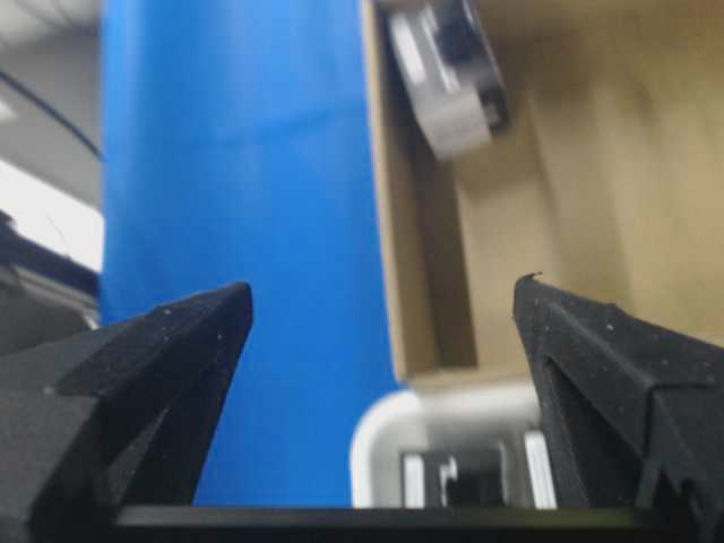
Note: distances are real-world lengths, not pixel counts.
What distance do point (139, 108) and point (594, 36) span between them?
0.957 ft

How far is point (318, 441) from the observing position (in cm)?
40.5

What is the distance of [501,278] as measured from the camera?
40.2 centimetres

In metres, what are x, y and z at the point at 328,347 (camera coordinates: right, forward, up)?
(-0.016, 0.418, -0.037)

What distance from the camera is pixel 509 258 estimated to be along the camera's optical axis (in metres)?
0.404

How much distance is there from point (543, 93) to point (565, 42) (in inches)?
1.32

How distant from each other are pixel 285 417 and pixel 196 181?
16.3 cm

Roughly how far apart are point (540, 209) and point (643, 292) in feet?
0.230

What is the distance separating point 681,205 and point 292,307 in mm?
220

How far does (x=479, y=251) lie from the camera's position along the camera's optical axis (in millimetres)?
409

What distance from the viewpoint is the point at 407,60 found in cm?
40.2

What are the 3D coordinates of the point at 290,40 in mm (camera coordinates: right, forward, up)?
(-43, 474, 156)

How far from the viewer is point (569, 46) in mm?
424

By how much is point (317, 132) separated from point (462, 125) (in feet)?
0.309

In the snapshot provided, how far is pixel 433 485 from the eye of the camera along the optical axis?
0.347 metres

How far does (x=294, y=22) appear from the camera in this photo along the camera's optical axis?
1.564 ft

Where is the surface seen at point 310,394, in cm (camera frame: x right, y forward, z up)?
(-2.6, 41.3, -6.3)

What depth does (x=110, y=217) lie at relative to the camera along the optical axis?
1.568 ft
